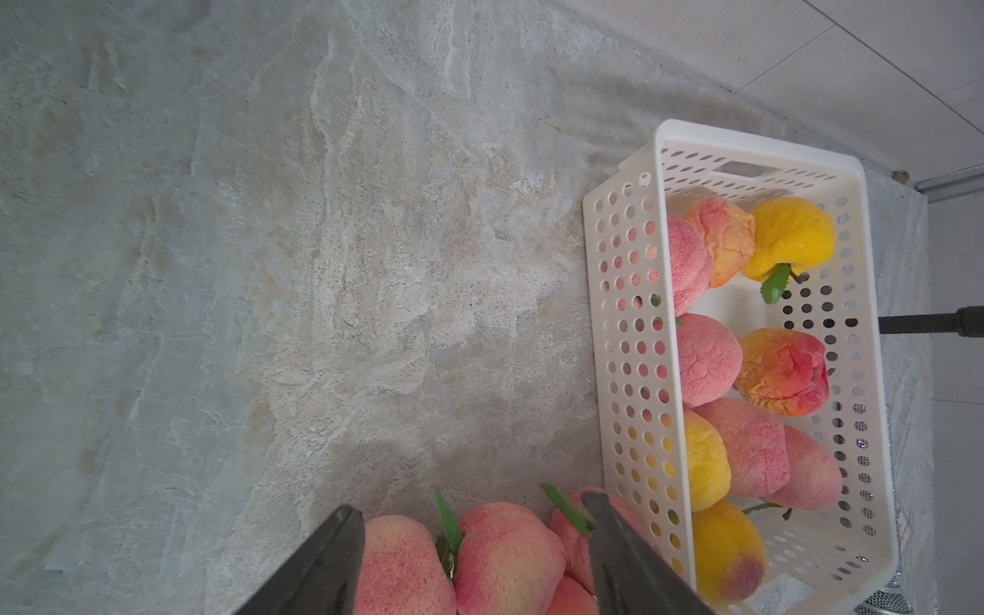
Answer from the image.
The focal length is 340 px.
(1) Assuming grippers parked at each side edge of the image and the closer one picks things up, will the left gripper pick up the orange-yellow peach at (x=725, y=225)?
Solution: No.
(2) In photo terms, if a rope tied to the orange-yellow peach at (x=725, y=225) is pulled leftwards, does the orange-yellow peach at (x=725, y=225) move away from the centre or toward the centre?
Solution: Toward the centre.
